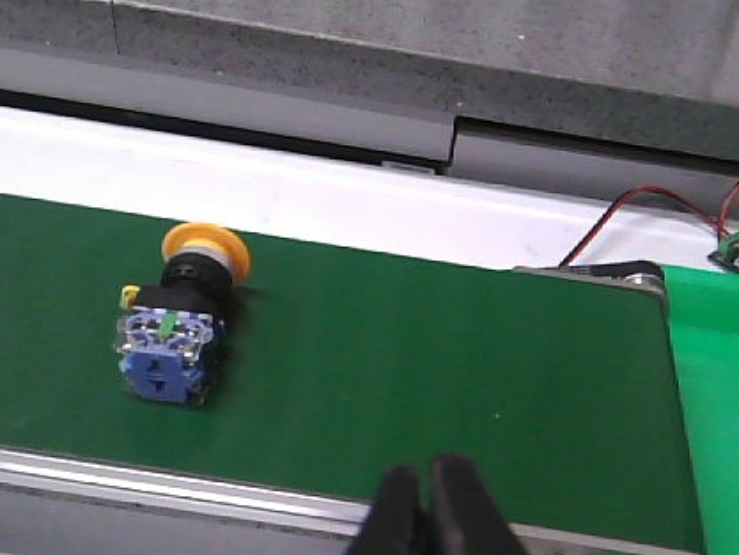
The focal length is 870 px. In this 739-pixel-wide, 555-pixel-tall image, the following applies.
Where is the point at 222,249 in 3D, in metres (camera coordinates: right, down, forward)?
(-0.064, -0.012, 0.388)

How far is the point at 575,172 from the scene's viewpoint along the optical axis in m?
0.606

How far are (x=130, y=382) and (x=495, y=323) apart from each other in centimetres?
16.3

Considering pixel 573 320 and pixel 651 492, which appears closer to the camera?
pixel 651 492

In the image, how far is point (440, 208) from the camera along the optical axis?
23.11 inches

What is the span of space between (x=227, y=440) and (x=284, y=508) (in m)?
0.035

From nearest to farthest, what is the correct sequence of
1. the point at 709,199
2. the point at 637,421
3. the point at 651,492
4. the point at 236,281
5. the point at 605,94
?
1. the point at 651,492
2. the point at 637,421
3. the point at 236,281
4. the point at 605,94
5. the point at 709,199

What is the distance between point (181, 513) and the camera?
0.336 meters

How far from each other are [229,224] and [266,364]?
0.200m

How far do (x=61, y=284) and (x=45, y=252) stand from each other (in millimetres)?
25

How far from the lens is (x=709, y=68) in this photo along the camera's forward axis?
0.574 meters

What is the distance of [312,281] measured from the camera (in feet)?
1.361

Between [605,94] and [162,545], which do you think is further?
[605,94]

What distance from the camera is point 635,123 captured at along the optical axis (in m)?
0.554

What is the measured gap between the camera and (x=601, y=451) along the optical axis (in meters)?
0.348

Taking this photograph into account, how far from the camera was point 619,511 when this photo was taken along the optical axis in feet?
1.068

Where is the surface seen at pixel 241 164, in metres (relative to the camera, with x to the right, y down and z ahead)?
(-0.087, -0.077, 0.604)

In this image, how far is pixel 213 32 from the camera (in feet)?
1.845

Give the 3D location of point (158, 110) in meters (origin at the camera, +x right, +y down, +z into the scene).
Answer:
(-0.146, -0.116, 0.622)

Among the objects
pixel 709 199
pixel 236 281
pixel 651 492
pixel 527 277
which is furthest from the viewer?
pixel 709 199

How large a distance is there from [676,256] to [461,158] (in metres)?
0.161

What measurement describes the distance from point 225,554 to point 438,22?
382mm

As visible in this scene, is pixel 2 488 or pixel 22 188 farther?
pixel 22 188
